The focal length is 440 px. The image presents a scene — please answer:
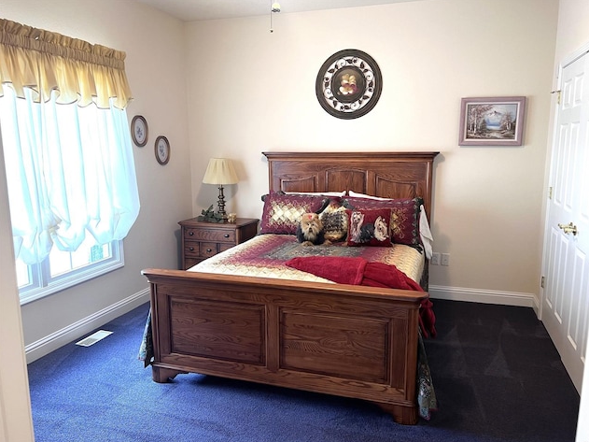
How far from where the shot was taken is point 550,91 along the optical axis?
3.58 metres

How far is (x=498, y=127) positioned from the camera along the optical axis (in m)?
3.73

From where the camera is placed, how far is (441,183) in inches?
156

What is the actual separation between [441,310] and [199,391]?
2.21m

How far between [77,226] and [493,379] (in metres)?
2.93

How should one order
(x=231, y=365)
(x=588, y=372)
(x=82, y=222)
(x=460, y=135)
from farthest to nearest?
1. (x=460, y=135)
2. (x=82, y=222)
3. (x=231, y=365)
4. (x=588, y=372)

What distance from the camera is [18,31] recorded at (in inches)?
103

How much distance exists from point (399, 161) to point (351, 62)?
100 cm

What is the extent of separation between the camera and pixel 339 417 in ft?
7.70

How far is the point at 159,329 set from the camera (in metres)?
2.64

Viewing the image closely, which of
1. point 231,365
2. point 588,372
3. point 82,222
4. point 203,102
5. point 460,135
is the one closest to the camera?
point 588,372

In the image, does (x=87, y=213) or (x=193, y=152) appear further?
(x=193, y=152)

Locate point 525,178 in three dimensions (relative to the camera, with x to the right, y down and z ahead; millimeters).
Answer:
(1974, -358, 3751)

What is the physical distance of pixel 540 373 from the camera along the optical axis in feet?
9.08

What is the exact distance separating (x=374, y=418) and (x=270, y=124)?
2923 mm

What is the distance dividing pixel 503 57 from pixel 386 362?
2.80 meters

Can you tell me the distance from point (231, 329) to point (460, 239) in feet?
7.94

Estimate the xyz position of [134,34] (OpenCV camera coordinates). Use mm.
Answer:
(-1353, -1583, 3739)

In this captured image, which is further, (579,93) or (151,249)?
(151,249)

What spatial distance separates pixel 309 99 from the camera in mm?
4198

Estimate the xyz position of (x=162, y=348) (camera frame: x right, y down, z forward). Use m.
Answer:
(-0.79, 0.76, 2.65)

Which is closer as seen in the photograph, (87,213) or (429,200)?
(87,213)

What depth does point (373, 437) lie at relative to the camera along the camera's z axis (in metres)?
2.18
